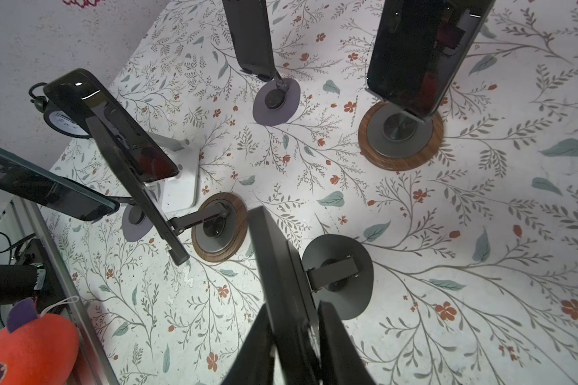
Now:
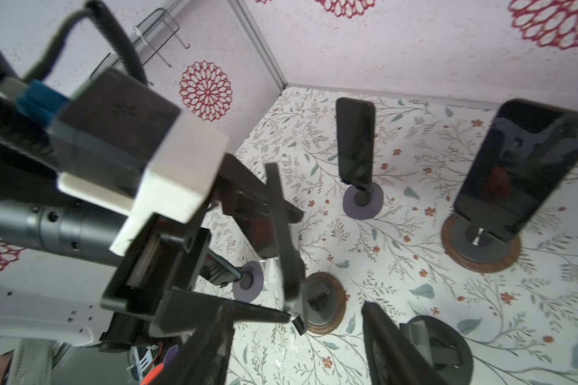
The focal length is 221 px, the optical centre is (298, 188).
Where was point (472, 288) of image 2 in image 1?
[384, 190]
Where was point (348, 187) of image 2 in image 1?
[260, 87]
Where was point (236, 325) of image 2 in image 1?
[125, 265]
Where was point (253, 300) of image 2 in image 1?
[144, 236]
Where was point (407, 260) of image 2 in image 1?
[319, 166]
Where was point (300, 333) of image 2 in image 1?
[178, 262]
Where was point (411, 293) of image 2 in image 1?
[319, 203]
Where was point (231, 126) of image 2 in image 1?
[121, 21]
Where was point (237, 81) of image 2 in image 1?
out of view
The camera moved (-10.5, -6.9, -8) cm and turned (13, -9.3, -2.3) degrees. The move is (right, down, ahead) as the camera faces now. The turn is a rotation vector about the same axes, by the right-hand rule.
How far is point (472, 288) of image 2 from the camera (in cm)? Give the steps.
Same point in image 1: (384, 190)
Lens distortion: small
Without the rotation = (384, 190) rotated by (-13, 9.3, 2.3) degrees = (431, 248)
Parallax in x = 431 − 472 = -41 px
Pixels from centre = 431 − 298 = 133 px
Depth = (focal length × move right − pixels from centre × move ahead) ÷ parallax = (221 × (-10.5) − 133 × (-8)) ÷ (-41) = (-2320.5 − (-1064)) ÷ (-41) = -1256.5 ÷ (-41) = 30.6 cm
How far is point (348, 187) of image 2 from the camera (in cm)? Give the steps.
Same point in image 1: (260, 87)
Lens distortion: small, but non-square pixels can throw off triangulation
Depth ≈ 48.8 cm
